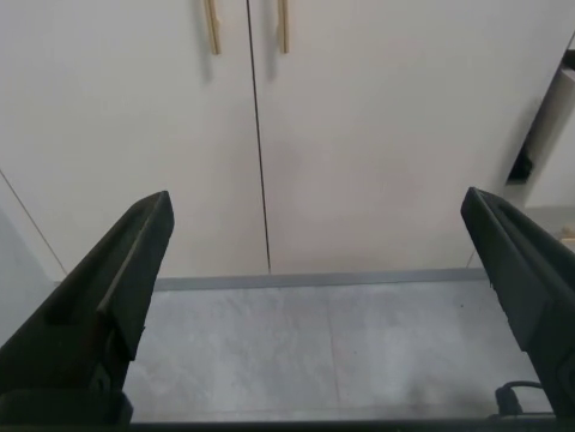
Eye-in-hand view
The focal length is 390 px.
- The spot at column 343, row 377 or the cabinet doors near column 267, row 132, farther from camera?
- the spot at column 343, row 377
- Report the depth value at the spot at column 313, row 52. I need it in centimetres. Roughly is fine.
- approximately 50 cm
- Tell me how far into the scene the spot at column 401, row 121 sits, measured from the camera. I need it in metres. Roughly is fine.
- approximately 0.58 m
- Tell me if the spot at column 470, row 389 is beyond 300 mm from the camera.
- yep
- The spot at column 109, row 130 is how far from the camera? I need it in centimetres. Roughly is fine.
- approximately 56 cm
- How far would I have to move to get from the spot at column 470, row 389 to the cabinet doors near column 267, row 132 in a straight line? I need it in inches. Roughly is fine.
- approximately 25 in
